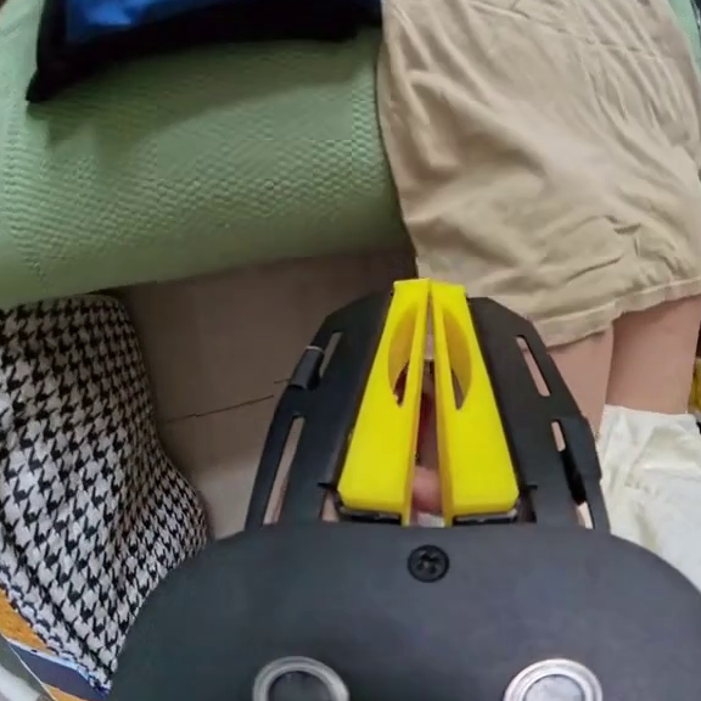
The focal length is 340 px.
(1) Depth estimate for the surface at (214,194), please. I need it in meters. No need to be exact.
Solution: 0.24 m.
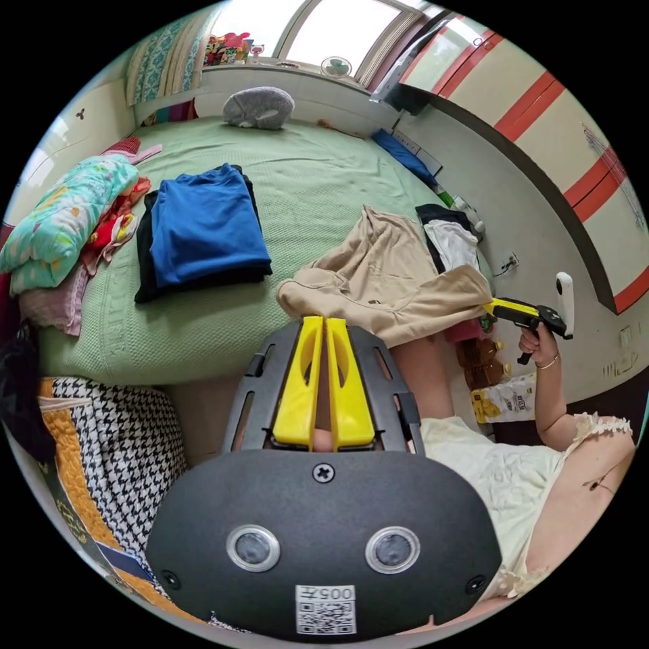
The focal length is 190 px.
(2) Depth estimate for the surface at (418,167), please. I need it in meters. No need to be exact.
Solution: 1.03 m.
